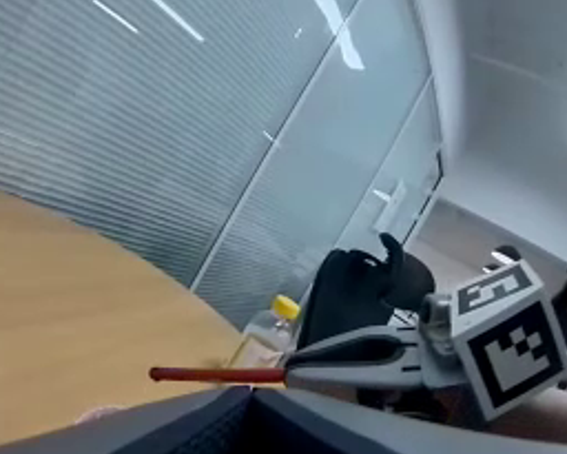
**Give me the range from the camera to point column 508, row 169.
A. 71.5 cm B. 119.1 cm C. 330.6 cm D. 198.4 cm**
C.

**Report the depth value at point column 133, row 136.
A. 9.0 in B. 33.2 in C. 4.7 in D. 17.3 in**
B.

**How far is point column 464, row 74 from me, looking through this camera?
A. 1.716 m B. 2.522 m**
B.

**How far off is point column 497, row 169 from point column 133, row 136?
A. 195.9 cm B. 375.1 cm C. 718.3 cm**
B.

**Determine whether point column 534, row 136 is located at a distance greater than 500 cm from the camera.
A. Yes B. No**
B.

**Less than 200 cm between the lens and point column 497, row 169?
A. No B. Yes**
A.

